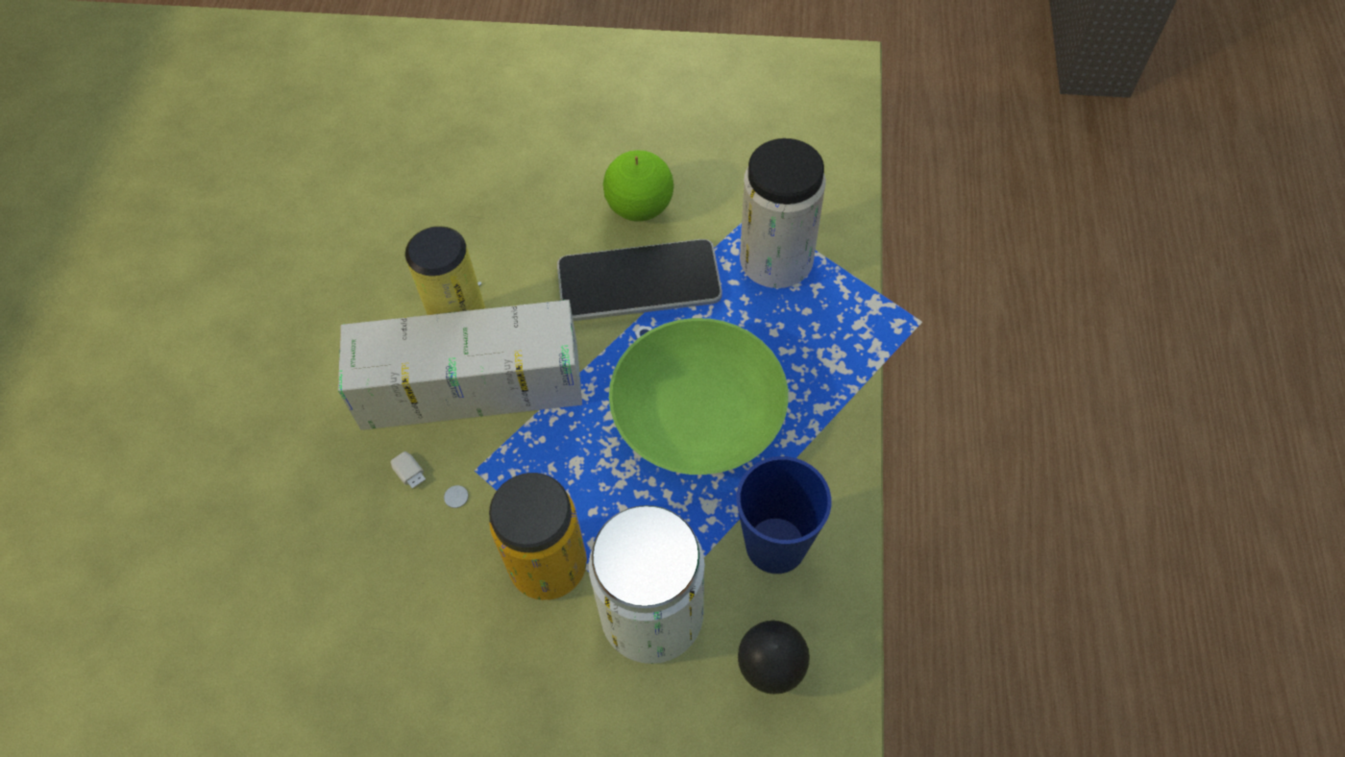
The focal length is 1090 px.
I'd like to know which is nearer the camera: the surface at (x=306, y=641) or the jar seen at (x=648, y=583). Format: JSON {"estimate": "jar seen at (x=648, y=583)"}
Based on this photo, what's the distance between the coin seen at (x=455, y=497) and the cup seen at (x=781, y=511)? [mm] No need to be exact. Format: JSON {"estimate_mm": 287}
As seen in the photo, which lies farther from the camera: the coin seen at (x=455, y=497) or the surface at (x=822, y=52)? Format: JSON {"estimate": "surface at (x=822, y=52)"}
